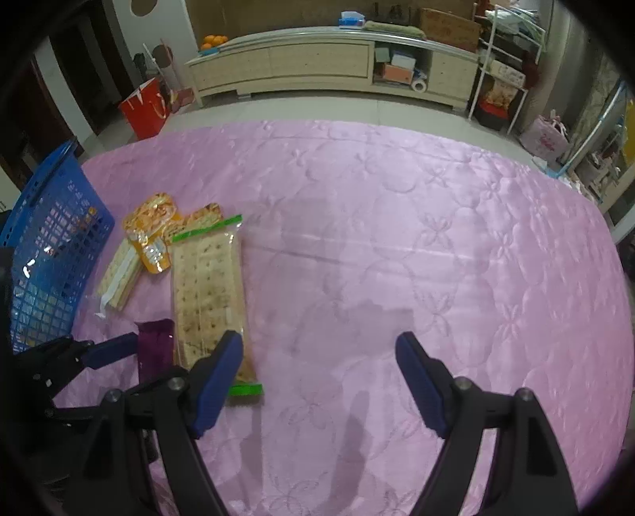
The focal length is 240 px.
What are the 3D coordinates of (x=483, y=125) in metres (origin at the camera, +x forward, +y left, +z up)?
(0.984, -0.959, 0.837)

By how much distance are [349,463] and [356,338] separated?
0.281ft

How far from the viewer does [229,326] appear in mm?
149

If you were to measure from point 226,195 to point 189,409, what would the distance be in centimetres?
20.5

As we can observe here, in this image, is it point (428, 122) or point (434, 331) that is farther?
point (428, 122)

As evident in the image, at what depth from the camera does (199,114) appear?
119.3cm

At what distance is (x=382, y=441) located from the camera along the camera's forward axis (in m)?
0.12

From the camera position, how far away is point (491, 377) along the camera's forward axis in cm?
13.0

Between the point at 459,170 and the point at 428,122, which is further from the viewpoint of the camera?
the point at 428,122

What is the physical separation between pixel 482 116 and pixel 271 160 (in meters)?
1.42

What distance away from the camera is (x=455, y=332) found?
0.15 m

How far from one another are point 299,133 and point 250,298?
205 millimetres

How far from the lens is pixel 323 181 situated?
21.8cm

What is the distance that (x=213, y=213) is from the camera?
194 mm

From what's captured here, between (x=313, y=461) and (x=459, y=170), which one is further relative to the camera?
(x=459, y=170)

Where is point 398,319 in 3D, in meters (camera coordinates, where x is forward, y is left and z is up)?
(0.157, -0.054, -0.034)

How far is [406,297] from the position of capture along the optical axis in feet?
0.54
